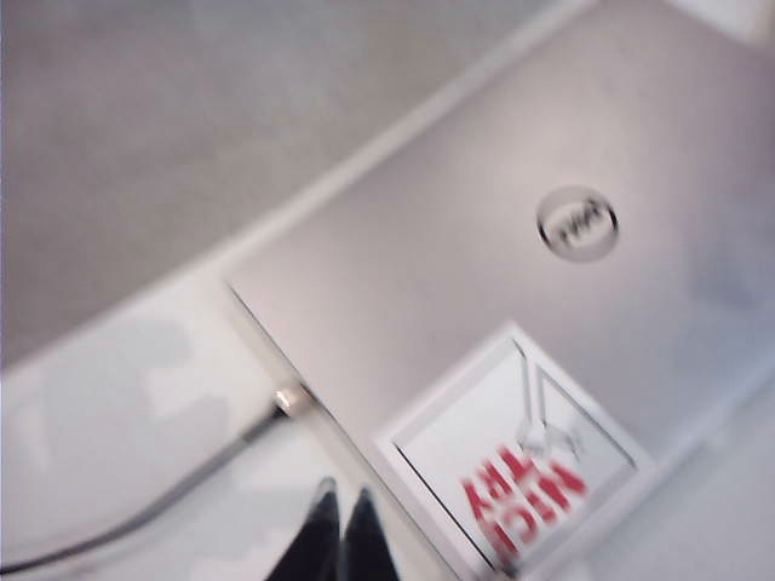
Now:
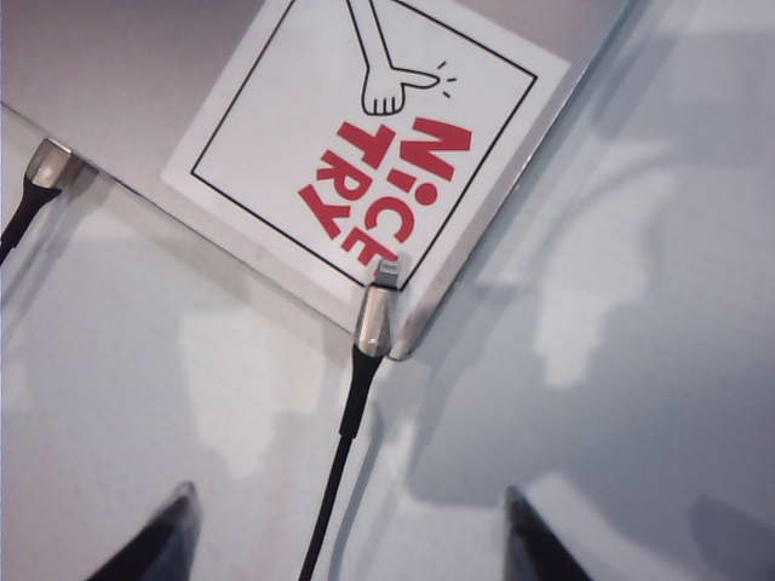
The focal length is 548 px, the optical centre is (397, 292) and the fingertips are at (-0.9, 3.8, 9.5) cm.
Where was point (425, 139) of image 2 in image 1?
[555, 477]
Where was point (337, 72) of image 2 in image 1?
[506, 411]
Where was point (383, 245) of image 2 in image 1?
[511, 540]
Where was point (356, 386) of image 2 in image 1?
out of view
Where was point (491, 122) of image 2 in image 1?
[600, 484]
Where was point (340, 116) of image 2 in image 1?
[501, 440]
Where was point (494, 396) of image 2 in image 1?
out of view
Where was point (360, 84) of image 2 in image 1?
[519, 424]
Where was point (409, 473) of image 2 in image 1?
out of view
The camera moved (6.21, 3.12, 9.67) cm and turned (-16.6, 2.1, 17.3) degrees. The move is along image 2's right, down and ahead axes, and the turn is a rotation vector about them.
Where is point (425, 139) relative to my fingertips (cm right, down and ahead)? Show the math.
Match in image 1: (555, 477)
Lens distortion: small
Corrected for the turn = (555, 477) rotated by (16.6, -2.1, -17.3) degrees = (550, 264)
Disparity in x = 550 - 425 = 125 px
Pixels from centre = 550 - 397 = 153 px
Depth = (focal length · move right - pixels from centre · move ahead) / disparity = (548 · 6.21 - 153 · 9.67) / 125 = (3403.08 - 1479.51) / 125 = 1923.57 / 125 = 15.4 cm
Right of the camera = (x - centre x) · depth / focal length = (425 - 397) · 15.4 / 548 = 0.8 cm
Down from the camera = (y - centre y) · depth / focal length = (139 - 292) · 15.4 / 548 = -4.3 cm
From the fingertips = (right, down, depth) - fingertips = (0.8, -4.3, 15.4) - (-0.9, 3.8, 9.5) = (1.7, -8.1, 5.9) cm
Would the fingertips close on that exact spot? no
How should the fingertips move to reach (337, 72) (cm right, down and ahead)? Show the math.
Match in image 1: (506, 411)
Lens distortion: small
Corrected for the turn = (506, 411) rotated by (16.6, -2.1, -17.3) degrees = (490, 218)
Disparity in x = 490 - 337 = 153 px
Pixels from centre = 490 - 397 = 93 px
Depth = (focal length · move right - pixels from centre · move ahead) / disparity = (548 · 6.21 - 93 · 9.67) / 153 = (3403.08 - 899.31) / 153 = 2503.77 / 153 = 16.4 cm
Right of the camera = (x - centre x) · depth / focal length = (337 - 397) · 16.4 / 548 = -1.8 cm
Down from the camera = (y - centre y) · depth / focal length = (72 - 292) · 16.4 / 548 = -6.6 cm
From the fingertips = (right, down, depth) - fingertips = (-1.8, -6.6, 16.4) - (-0.9, 3.8, 9.5) = (-0.9, -10.4, 6.9) cm
Would the fingertips close on that exact spot? no
